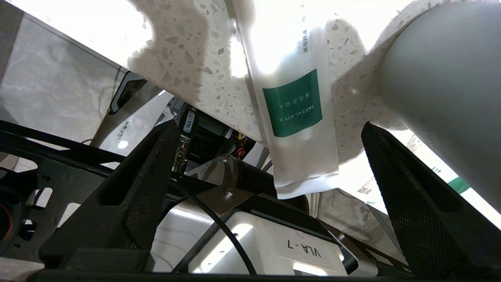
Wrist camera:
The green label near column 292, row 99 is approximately 2.6 cm in width.
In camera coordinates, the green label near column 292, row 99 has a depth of 11.8 cm.
